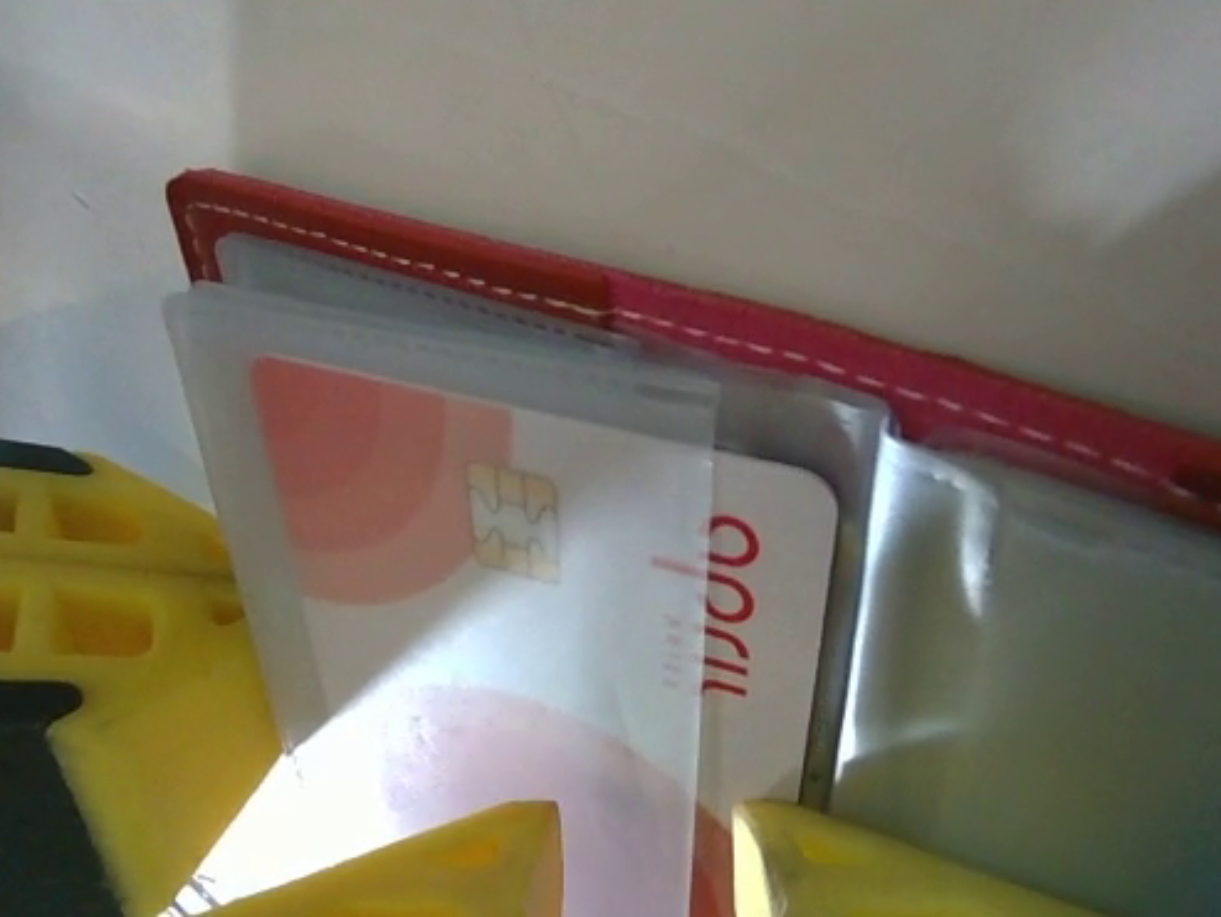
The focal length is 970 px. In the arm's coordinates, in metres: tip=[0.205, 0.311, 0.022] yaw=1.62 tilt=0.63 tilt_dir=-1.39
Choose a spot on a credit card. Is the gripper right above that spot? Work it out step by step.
Credit card: at (500, 604)
Where the gripper would land: (662, 839)
Offset right in the picture ~ -0.017 m
Offset up in the picture ~ 0.023 m
Picture right, in the arm's axes = (cos(yaw), sin(yaw)) = (cos(1.62), sin(1.62)) = (-0.049, 0.999)
Picture up, in the arm's axes = (-sin(yaw), cos(yaw)) = (-0.999, -0.049)
Move = offset right * picture right + offset up * picture up = -0.017 * (-0.049, 0.999) + 0.023 * (-0.999, -0.049) = (-0.022, -0.018) m
Goal = tip + move = (0.205, 0.311) + (-0.022, -0.018) = (0.183, 0.293) m
Length of the move = sqrt((-0.022)**2 + (-0.018)**2) = 0.028 m
Lined up (within 0.02 m)? 0.028 >= 0.02, so no
